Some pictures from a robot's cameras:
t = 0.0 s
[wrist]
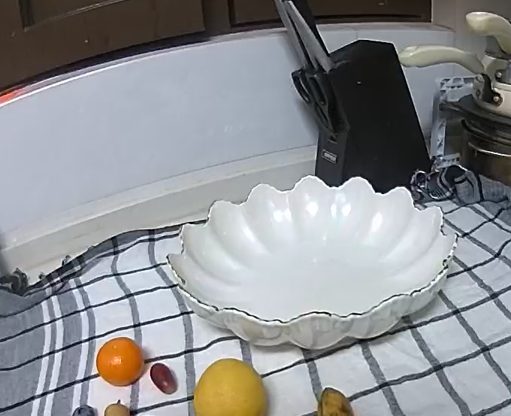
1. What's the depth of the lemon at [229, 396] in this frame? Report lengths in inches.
12.3
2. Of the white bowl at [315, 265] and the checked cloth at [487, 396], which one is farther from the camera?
white bowl
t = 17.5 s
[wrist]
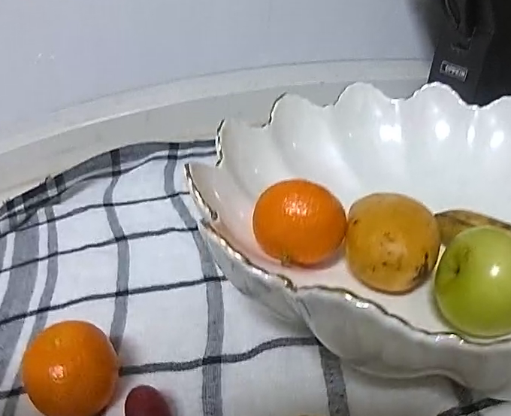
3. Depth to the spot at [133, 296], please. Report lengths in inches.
10.2
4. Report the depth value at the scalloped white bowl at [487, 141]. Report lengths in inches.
12.6
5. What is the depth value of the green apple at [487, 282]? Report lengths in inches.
6.7
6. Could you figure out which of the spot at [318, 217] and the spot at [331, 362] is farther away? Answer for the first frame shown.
spot at [318, 217]
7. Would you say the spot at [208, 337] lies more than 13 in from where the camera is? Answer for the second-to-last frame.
yes
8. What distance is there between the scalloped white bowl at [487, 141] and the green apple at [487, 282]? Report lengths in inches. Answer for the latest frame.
7.4
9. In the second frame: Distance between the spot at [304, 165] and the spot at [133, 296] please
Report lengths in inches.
5.5
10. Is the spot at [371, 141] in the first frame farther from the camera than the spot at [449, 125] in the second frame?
yes
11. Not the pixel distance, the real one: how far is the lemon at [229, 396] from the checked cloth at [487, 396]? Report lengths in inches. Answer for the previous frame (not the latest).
8.2
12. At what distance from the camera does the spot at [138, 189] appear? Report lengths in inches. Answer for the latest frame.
15.1
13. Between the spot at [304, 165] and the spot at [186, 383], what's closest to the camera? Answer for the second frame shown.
spot at [186, 383]
